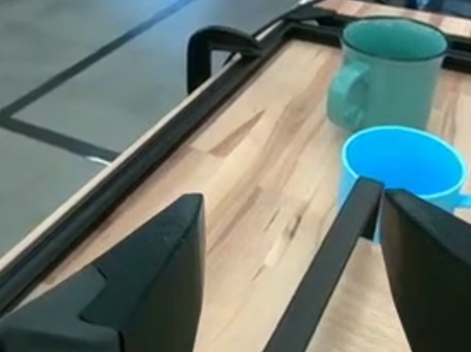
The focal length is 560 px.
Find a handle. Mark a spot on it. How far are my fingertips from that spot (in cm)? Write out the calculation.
Where the fingertips would meet: at (291, 216), depth ≈ 11.0 cm
Handle: at (346, 98), depth ≈ 54.1 cm
Ahead = object depth − fingertip depth = 54.1 − 11.0 = 43.1 cm
Right of the fingertips ≈ 9.4 cm
Down from the fingertips ≈ -3.9 cm
Total distance = √(ahead² + right² + down²) = √(43.1² + 9.4² + (-3.9)²) = 44.3 cm
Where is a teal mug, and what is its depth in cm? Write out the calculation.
Position in the image: (392, 84)
Edges: (342, 66), (435, 88)
Apparent size = √((435 − 342)² + (88 − 66)²) = 96 px
Actual size ≈ 9.7 cm
Distance = focal length × actual size / apparent size = 560 × 9.7 / 96 = 56.6 cm
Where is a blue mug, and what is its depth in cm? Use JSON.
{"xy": [396, 155], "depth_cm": 43.3}
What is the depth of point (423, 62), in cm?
52.9
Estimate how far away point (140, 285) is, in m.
0.068
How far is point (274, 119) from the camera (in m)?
0.612
